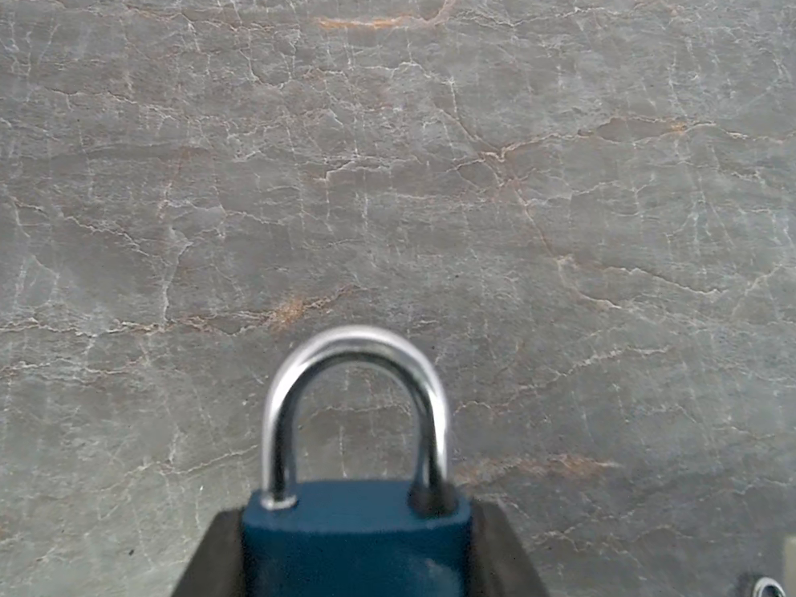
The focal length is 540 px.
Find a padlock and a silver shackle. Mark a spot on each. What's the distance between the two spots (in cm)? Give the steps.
Padlock: pixel (354, 549), depth ≈ 8.1 cm
Silver shackle: pixel (364, 345), depth ≈ 8.7 cm
Difference in the image plane ≈ 2.7 cm
Depth difference = 8.7 − 8.1 = 0.6 cm
Straight-line distance = √(difference in the image plane² + depth difference²) = √(2.7² + 0.6²) = 2.8 cm
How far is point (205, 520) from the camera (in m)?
0.25
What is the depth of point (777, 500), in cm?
28.7
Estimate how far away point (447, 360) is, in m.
0.28
